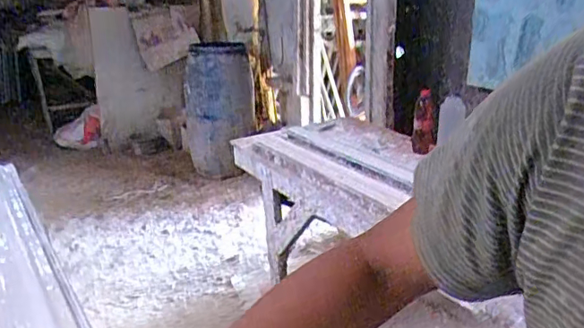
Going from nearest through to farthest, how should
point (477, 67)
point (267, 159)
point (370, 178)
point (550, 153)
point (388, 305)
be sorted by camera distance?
point (550, 153) → point (388, 305) → point (370, 178) → point (267, 159) → point (477, 67)

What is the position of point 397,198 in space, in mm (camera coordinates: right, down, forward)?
(291, 95, 1443)

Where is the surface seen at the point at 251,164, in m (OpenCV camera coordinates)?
(-0.157, 0.002, 2.017)

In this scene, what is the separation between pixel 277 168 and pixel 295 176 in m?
0.14

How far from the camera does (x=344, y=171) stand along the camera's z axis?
1610 millimetres

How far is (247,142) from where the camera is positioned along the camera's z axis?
2.02 metres

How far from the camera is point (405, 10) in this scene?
7.853 ft

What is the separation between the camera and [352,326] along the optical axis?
503 mm

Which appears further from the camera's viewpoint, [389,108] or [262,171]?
[389,108]

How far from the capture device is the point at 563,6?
1.83 m

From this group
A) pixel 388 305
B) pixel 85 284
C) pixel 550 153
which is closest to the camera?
pixel 550 153

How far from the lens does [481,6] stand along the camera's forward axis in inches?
78.03

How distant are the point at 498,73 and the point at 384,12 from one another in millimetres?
602

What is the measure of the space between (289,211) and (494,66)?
105.2 centimetres

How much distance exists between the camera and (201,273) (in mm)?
2753

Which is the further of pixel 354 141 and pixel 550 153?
pixel 354 141

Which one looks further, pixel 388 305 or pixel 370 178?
pixel 370 178

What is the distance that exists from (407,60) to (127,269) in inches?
70.59

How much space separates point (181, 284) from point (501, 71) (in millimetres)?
1812

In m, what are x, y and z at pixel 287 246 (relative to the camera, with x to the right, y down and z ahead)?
(-0.018, 0.299, 1.905)

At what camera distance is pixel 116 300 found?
246.5 cm

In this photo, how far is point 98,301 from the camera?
2.46m

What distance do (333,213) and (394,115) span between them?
0.89 m
